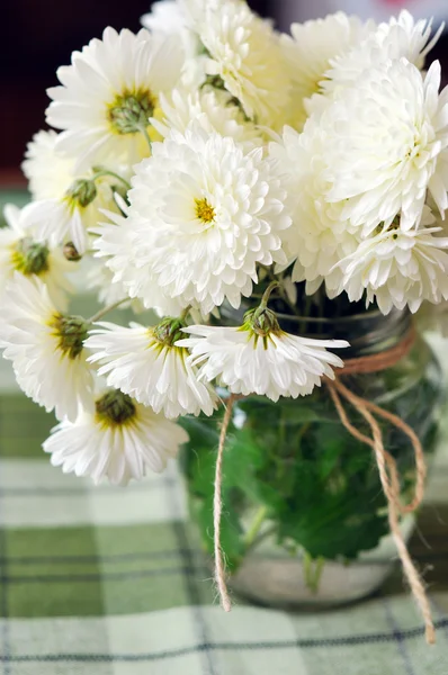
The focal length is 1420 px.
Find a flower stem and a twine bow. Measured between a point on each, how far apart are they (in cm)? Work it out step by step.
Flower stem: pixel (256, 525), depth: about 52.8 cm
Twine bow: pixel (381, 460), depth: about 47.7 cm
Difference in the image plane: about 5.0 cm
Depth difference = 52.8 - 47.7 = 5.1 cm
Distance = sqrt(difference in the image plane^2 + depth difference^2) = sqrt(5.0^2 + 5.1^2) = 7.1 cm
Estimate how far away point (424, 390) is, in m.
0.531
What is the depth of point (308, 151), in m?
0.445
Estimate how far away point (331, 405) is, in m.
0.502
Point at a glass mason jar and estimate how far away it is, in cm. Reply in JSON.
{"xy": [315, 473], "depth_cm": 50.9}
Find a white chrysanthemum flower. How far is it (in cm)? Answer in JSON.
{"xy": [203, 219], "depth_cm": 43.4}
